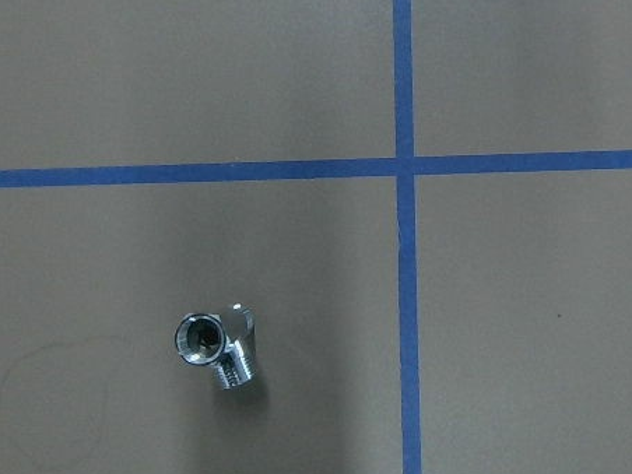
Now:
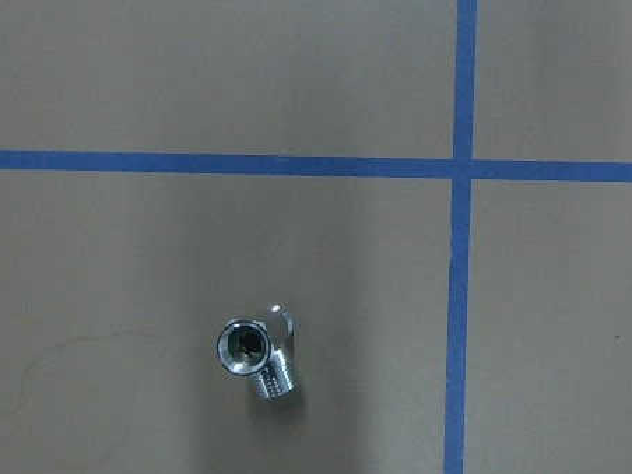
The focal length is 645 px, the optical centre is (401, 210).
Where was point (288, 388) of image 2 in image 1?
[247, 377]
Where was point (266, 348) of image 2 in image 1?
[221, 339]
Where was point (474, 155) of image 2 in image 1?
[416, 153]
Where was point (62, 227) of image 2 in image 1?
[33, 239]
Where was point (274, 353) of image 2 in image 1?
[231, 344]
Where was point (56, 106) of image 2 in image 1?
[24, 127]
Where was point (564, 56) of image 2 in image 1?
[495, 56]
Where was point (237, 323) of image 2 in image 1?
[193, 317]
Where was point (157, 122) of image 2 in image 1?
[119, 136]
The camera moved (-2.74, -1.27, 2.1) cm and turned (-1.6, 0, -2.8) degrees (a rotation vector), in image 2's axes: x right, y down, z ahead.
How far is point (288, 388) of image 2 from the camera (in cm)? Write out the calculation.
Same point in image 1: (247, 377)
Lens distortion: small
Without the rotation = (247, 377) rotated by (1.6, 0, 2.8) degrees = (241, 350)
Parallax in x = 241 - 288 = -47 px
Pixels from centre = 241 - 401 = -160 px
Depth = (focal length * move right - pixels from centre * move ahead) / parallax = (645 * (-2.74) - (-160) * 2.1) / (-47) = (-1767.3 - (-336)) / (-47) = -1431.3 / (-47) = 30.5 cm
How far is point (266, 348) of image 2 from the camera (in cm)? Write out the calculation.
Same point in image 1: (221, 339)
Lens distortion: small
Without the rotation = (221, 339) rotated by (1.6, 0, 2.8) degrees = (216, 311)
Parallax in x = 216 - 266 = -50 px
Pixels from centre = 216 - 401 = -185 px
Depth = (focal length * move right - pixels from centre * move ahead) / parallax = (645 * (-2.74) - (-185) * 2.1) / (-50) = (-1767.3 - (-388.5)) / (-50) = -1378.8 / (-50) = 27.6 cm
